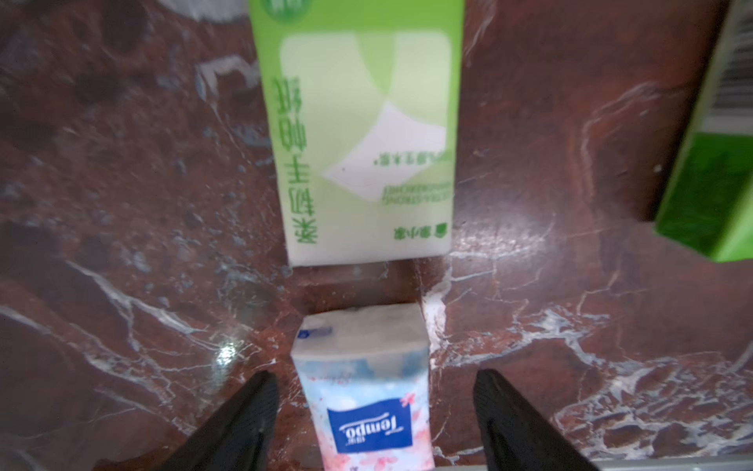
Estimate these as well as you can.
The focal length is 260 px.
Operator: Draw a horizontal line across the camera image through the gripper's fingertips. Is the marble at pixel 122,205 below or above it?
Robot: above
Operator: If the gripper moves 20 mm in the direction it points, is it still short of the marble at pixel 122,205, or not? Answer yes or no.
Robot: yes
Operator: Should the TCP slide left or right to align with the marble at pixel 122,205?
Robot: left
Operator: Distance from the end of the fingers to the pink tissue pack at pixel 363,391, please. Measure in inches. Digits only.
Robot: 0.5
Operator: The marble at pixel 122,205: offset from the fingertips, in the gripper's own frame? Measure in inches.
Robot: left: 3.8, up: 2.0, forward: 1.3
